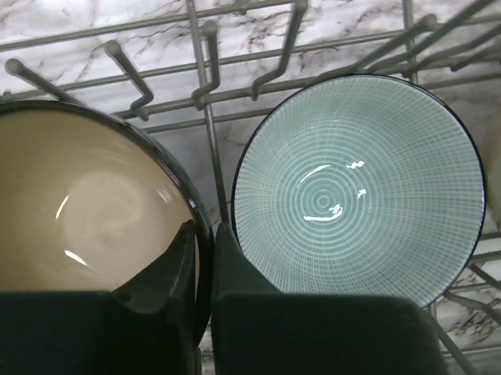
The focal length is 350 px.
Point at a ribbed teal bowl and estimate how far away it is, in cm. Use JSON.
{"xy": [359, 187], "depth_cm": 19.1}
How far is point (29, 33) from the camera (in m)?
0.22
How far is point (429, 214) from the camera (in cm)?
17.8
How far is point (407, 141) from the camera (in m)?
0.17
